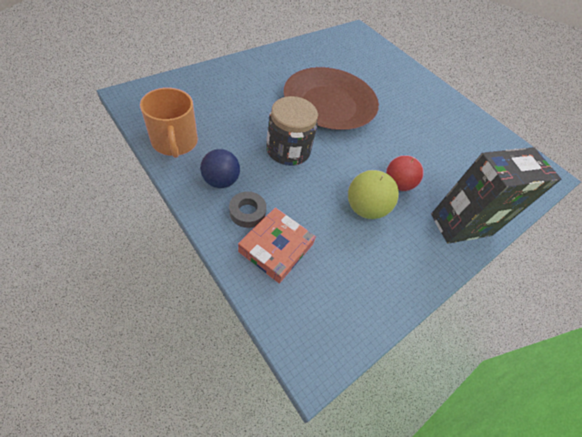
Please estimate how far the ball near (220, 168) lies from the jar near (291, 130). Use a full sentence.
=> The vector from the ball near (220, 168) to the jar near (291, 130) has a length of 136mm.
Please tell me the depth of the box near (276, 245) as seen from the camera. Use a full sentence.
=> From where the picture was taken, the box near (276, 245) is about 511mm away.
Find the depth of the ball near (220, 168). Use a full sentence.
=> The camera is separated from the ball near (220, 168) by 540mm.
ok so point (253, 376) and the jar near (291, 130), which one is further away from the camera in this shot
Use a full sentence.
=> In this photo, of point (253, 376) and the jar near (291, 130), the more distant one is point (253, 376).
